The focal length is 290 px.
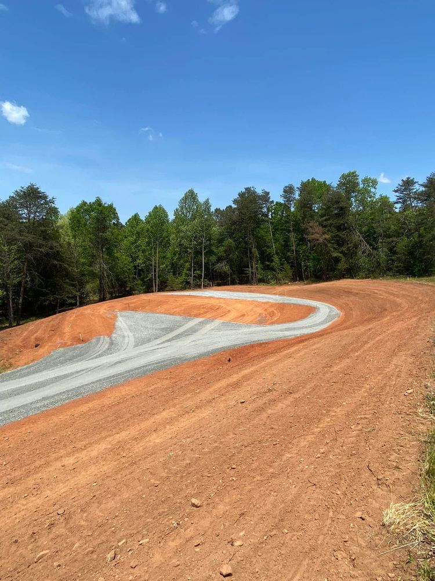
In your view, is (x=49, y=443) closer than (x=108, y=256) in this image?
Yes

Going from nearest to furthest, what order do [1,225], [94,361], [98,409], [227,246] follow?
[98,409] < [94,361] < [1,225] < [227,246]

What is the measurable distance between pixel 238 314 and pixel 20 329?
13505 mm

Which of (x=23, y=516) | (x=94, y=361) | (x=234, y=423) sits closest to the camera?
(x=23, y=516)

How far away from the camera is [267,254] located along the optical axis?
46.5 metres

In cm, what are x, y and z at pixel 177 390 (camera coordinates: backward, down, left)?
(-675, 230, 92)

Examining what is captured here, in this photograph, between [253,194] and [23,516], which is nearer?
[23,516]

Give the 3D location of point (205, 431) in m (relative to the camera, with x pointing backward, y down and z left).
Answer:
(-4.62, 2.24, 0.20)

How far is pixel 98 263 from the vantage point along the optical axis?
3653 cm

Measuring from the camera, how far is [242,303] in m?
22.0

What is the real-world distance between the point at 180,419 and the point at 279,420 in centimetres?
176

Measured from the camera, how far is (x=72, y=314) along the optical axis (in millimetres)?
21188

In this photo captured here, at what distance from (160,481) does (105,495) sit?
0.66 metres

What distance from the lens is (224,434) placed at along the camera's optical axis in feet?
14.7

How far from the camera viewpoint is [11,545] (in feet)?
9.87

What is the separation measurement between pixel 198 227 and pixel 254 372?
124ft

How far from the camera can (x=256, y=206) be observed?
138 ft

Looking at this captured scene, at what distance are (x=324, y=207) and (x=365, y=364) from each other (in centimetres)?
3474

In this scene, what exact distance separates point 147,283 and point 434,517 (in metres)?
44.5

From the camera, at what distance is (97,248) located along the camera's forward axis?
3625cm

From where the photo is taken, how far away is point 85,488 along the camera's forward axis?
3.70m

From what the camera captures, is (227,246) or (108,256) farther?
(227,246)

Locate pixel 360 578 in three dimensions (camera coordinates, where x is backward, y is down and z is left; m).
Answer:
(-2.11, 2.07, -1.03)
